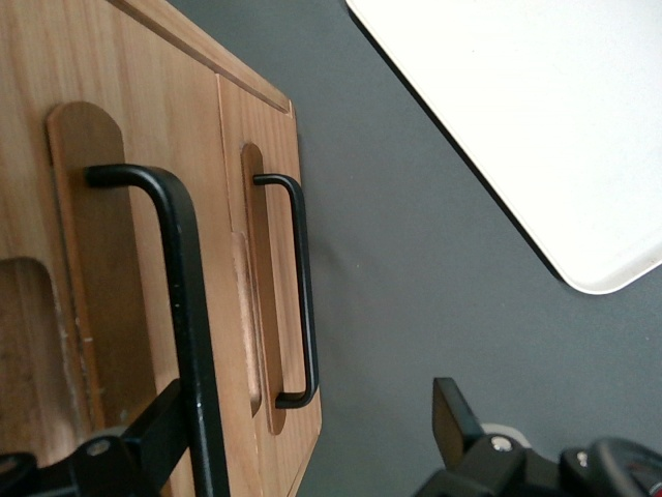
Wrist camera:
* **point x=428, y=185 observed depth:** 38.2 cm
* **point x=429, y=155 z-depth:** 37.8 cm
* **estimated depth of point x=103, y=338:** 13.5 cm
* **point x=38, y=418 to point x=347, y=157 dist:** 32.5 cm
